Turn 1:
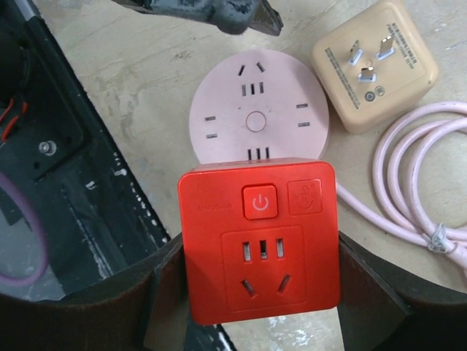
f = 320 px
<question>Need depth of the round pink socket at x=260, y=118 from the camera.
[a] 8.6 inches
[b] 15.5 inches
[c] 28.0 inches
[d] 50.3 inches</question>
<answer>[a] 8.6 inches</answer>
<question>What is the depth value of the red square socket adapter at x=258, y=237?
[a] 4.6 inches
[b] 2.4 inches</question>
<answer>[a] 4.6 inches</answer>
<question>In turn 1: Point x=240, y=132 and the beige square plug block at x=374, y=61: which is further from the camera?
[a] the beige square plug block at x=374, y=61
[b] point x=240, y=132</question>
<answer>[b] point x=240, y=132</answer>
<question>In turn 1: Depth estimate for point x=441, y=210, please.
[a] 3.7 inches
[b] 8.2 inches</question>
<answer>[b] 8.2 inches</answer>
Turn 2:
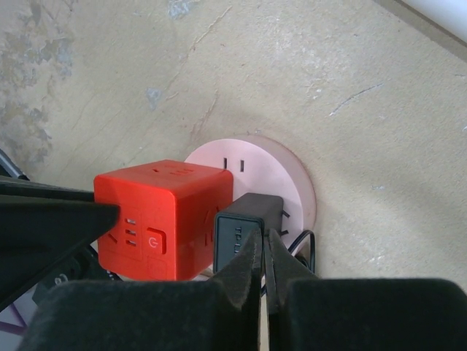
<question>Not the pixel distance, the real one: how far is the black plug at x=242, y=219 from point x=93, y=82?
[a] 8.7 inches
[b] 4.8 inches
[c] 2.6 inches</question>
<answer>[a] 8.7 inches</answer>
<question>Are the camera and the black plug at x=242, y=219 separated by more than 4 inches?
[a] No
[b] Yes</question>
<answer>[b] Yes</answer>
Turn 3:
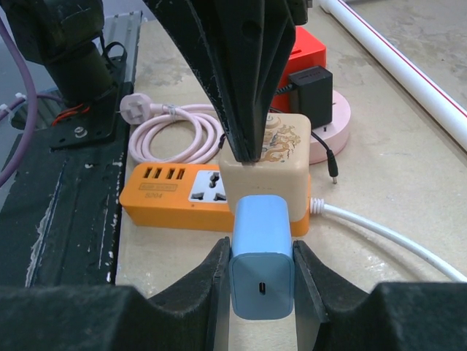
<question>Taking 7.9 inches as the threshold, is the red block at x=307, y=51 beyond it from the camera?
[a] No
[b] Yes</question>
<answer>[b] Yes</answer>
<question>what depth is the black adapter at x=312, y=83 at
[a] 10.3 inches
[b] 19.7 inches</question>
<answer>[a] 10.3 inches</answer>
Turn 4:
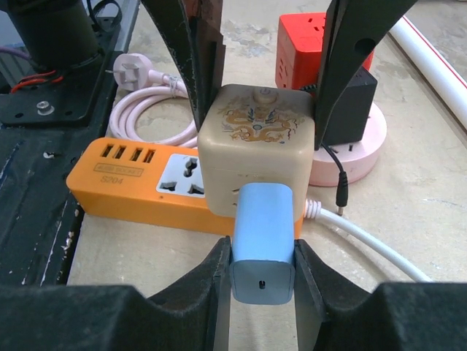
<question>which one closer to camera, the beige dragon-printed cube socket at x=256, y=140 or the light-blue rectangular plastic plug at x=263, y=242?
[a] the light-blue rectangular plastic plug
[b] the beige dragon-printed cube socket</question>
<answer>[a] the light-blue rectangular plastic plug</answer>
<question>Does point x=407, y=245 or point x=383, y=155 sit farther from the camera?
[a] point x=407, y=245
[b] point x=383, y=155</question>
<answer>[b] point x=383, y=155</answer>
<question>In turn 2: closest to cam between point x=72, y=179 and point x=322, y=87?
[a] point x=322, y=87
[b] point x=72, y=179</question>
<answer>[a] point x=322, y=87</answer>
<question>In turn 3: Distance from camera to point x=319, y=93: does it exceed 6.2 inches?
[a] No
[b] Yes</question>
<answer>[b] Yes</answer>
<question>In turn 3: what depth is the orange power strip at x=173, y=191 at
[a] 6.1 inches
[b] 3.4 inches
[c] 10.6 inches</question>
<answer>[c] 10.6 inches</answer>
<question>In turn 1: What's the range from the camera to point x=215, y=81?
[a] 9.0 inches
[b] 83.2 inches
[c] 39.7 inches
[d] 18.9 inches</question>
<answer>[a] 9.0 inches</answer>
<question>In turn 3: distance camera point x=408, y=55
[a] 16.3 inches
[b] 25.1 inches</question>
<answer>[a] 16.3 inches</answer>
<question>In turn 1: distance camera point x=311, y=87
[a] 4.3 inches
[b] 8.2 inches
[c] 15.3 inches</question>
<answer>[b] 8.2 inches</answer>
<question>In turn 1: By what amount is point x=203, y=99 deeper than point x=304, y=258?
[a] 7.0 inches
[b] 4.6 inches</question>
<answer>[b] 4.6 inches</answer>
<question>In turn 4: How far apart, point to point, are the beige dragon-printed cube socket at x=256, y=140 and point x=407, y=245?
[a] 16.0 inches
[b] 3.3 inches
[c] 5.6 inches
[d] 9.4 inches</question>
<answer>[c] 5.6 inches</answer>
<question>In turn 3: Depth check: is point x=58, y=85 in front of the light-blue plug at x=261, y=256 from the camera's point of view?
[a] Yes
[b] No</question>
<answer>[b] No</answer>
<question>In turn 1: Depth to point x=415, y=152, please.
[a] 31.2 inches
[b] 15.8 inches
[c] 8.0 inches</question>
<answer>[c] 8.0 inches</answer>
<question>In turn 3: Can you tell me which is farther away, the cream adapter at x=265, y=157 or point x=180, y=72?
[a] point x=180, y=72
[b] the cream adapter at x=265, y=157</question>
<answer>[a] point x=180, y=72</answer>
